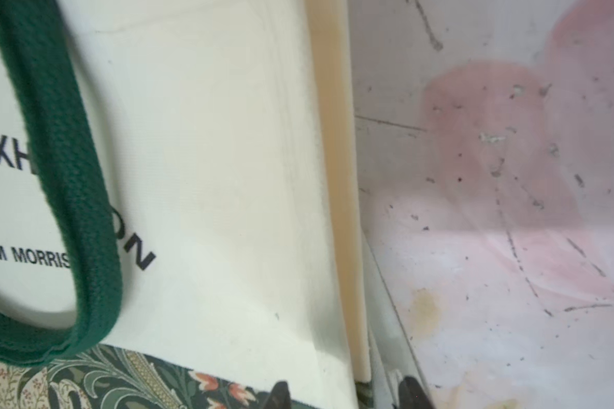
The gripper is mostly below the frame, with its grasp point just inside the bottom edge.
Looking at the image, how far left or right of the fingertips is the canvas bag seen at (195,75)?
a) right 0.036 m
b) left 0.036 m
Answer: b
Along the viewing direction, how far away is the canvas bag seen at (195,75)?
a) 0.085 m
b) 0.047 m
c) 0.014 m
d) 0.026 m
Answer: a
